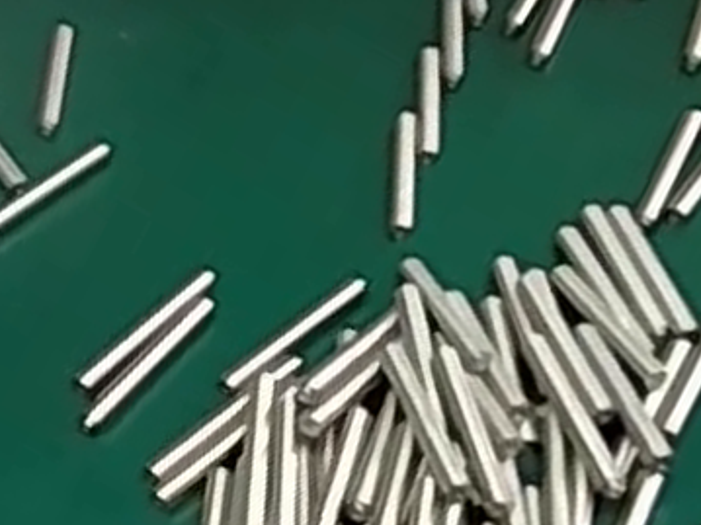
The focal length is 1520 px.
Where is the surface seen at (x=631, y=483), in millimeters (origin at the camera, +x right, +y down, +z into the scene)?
(78, 61, 424)

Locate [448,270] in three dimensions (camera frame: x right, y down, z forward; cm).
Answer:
(3.1, 0.3, 48.6)

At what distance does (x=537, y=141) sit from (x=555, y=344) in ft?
0.340

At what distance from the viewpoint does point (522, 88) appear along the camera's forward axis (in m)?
0.557

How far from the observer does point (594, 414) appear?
1.436 feet

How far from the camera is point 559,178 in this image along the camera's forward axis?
1.697 feet

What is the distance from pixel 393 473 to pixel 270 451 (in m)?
0.036

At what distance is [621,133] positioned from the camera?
536mm

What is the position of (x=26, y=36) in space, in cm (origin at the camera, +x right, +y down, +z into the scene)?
(-12.7, -8.8, 59.3)

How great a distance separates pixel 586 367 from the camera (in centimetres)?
44.9

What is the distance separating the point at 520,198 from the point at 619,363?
83 millimetres

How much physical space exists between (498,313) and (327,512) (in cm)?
9.3

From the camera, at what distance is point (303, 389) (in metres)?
0.442

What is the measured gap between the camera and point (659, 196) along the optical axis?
50.8 cm

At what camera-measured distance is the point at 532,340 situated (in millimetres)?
460

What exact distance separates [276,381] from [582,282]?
103 millimetres

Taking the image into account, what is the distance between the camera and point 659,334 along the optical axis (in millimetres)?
463
